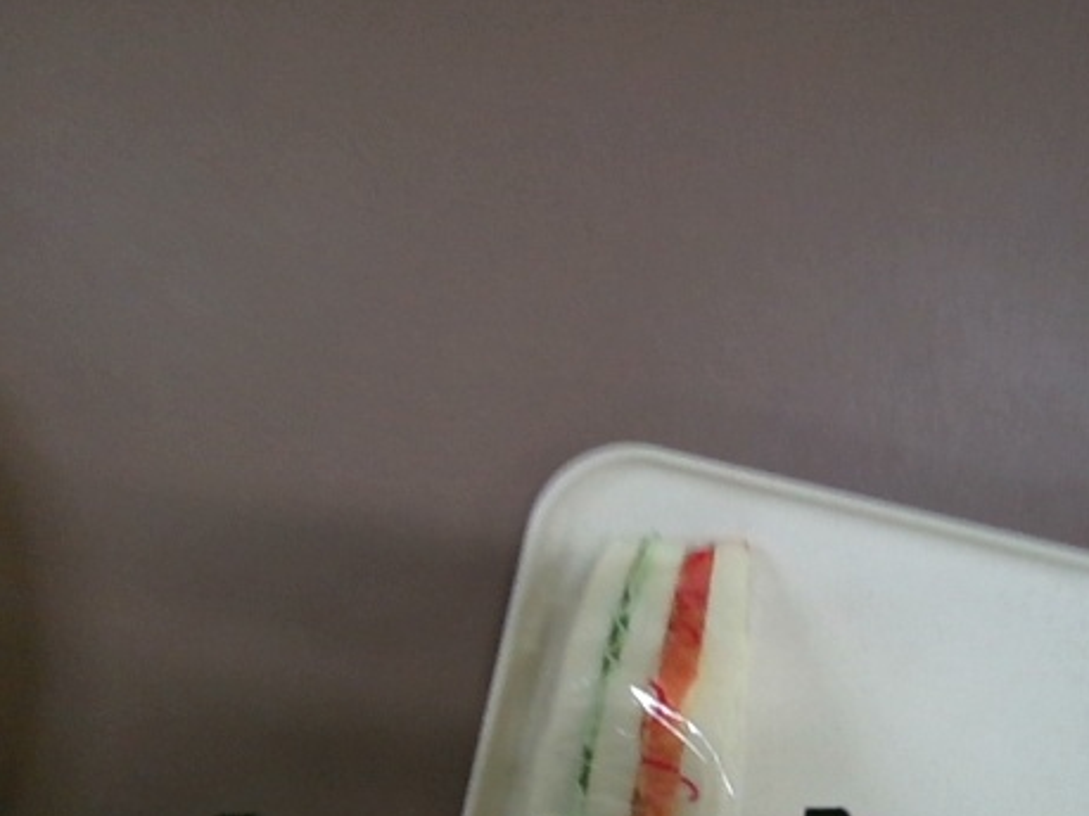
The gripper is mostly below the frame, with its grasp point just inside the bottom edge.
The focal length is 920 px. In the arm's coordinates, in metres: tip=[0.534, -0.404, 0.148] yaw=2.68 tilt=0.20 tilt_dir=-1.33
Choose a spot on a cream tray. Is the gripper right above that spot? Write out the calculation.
Cream tray: pixel (1071, 748)
Spot straight below the gripper: (655, 687)
Offset right in the image ≈ 0.127 m
Offset up in the image ≈ -0.022 m
Image right, in the arm's axes = (cos(yaw), sin(yaw)) = (cos(2.68), sin(2.68)) = (-0.895, 0.445)
Image up, in the arm's axes = (-sin(yaw), cos(yaw)) = (-0.445, -0.895)
Move = offset right · image right + offset up · image up = 0.127 · (-0.895, 0.445) + (-0.022) · (-0.445, -0.895) = (-0.104, 0.076) m
Target = tip + move = (0.534, -0.404) + (-0.104, 0.076) = (0.430, -0.328) m
Length of the move = √((-0.104)² + 0.076²) = 0.129 m
Lined up (within 0.02 m)? 0.129 ≥ 0.02, so no
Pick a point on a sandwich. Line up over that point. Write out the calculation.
Sandwich: pixel (629, 793)
Spot straight below the gripper: (655, 687)
Offset right in the image ≈ -0.007 m
Offset up in the image ≈ -0.029 m
Image right, in the arm's axes = (cos(yaw), sin(yaw)) = (cos(2.68), sin(2.68)) = (-0.895, 0.445)
Image up, in the arm's axes = (-sin(yaw), cos(yaw)) = (-0.445, -0.895)
Move = offset right · image right + offset up · image up = -0.007 · (-0.895, 0.445) + (-0.029) · (-0.445, -0.895) = (0.019, 0.023) m
Target = tip + move = (0.534, -0.404) + (0.019, 0.023) = (0.553, -0.381) m
Length of the move = √(0.019² + 0.023²) = 0.030 m
Lined up before moving (within 0.02 m)? 0.030 ≥ 0.02, so no
